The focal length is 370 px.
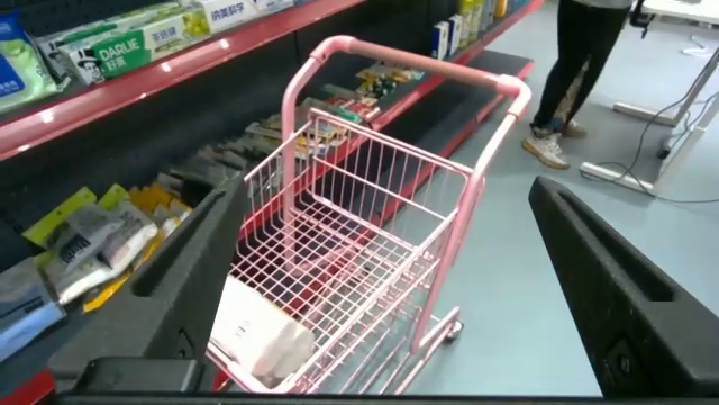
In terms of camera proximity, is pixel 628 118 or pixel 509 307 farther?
pixel 628 118

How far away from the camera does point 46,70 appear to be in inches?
20.21

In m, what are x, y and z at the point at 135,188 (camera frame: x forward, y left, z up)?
(0.935, 0.561, 0.034)

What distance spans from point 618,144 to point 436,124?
3.231 ft

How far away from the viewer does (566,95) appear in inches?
69.30

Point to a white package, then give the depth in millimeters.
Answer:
(264, 326), 521 millimeters

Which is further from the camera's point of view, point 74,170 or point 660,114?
point 660,114

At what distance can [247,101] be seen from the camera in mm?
1132

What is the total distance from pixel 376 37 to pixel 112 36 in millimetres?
1068

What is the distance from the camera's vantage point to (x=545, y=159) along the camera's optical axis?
5.843 feet

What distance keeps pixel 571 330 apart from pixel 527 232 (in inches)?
15.44

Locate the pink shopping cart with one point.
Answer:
(406,62)

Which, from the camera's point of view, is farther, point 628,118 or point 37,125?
point 628,118

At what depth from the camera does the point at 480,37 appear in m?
1.648

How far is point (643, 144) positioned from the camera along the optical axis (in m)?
1.931

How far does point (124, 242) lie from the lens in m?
0.789

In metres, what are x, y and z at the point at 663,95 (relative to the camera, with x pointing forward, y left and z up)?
(2.240, -1.852, 0.648)

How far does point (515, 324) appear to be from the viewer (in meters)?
1.191

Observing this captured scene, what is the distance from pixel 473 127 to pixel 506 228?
2.337 feet
